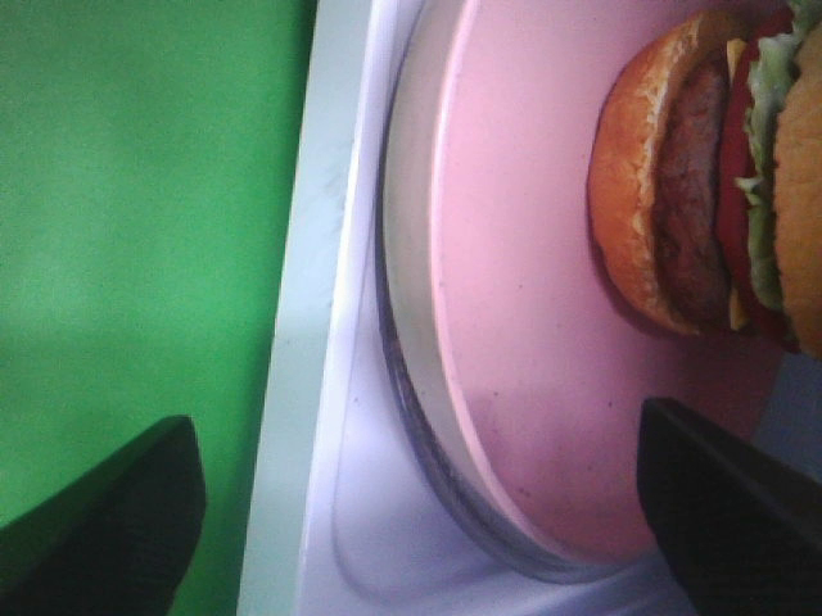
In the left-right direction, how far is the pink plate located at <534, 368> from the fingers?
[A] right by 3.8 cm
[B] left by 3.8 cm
A
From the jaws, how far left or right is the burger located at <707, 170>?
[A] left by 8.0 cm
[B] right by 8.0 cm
B
